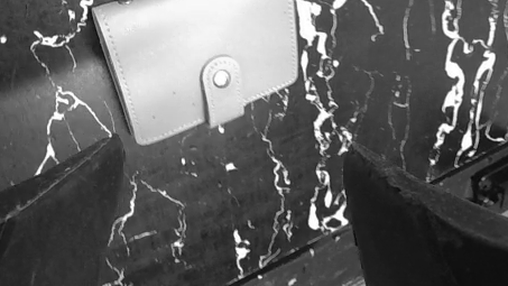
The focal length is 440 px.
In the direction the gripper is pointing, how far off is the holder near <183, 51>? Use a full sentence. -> The approach-axis offset between the TCP and the holder near <183, 51> is 7.5 cm.
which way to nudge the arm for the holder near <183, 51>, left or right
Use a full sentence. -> Aligning the TCP with the holder near <183, 51> requires a shift to the left.
